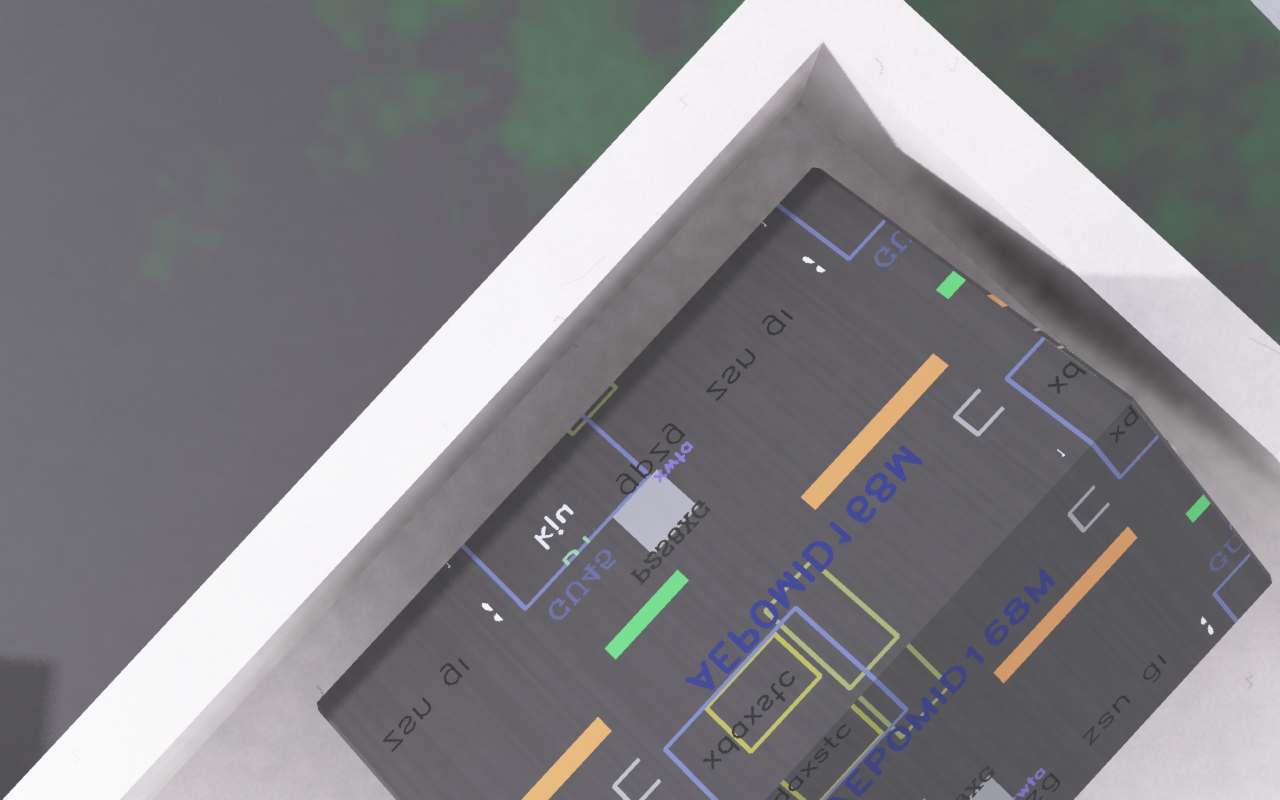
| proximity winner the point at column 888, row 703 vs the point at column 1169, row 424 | the point at column 888, row 703 |
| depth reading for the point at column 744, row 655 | 18.8 inches |
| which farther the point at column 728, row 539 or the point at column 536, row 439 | the point at column 536, row 439 |
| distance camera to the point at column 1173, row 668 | 19.9 inches |
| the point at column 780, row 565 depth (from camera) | 19.0 inches |
